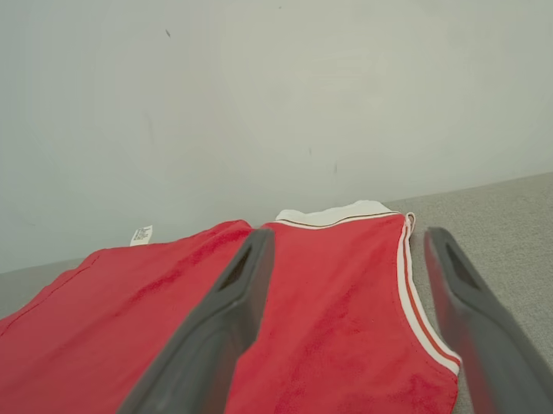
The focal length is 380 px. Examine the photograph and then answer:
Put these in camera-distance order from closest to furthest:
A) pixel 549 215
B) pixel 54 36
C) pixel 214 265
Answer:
pixel 549 215 < pixel 214 265 < pixel 54 36

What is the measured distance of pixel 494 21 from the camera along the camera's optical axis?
1.453 feet

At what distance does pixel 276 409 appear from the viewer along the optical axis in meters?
0.23

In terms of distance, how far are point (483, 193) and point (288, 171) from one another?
30.6cm

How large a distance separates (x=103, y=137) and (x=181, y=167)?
0.405 feet

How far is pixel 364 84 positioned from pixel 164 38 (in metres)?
0.28

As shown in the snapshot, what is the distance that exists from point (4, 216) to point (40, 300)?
0.39m

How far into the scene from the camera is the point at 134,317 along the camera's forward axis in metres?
0.36

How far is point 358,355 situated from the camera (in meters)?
0.24

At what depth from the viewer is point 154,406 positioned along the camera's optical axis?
2.55 inches

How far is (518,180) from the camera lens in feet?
1.29

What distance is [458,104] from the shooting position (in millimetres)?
500

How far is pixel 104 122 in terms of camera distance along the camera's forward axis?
626 mm

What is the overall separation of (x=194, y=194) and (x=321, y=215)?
0.854ft

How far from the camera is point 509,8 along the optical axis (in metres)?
0.43

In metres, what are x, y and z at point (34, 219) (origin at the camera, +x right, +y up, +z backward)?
(-0.407, -0.020, -0.736)

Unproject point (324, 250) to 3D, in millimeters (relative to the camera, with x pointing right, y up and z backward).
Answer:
(46, -42, -364)

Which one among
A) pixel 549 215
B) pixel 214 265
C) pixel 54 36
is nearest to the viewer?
pixel 549 215

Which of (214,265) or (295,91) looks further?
(295,91)

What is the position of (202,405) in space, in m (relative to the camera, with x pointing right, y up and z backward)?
(-0.012, -0.034, -0.069)

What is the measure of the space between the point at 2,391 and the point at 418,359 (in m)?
0.32

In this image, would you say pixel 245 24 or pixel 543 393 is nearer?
pixel 543 393
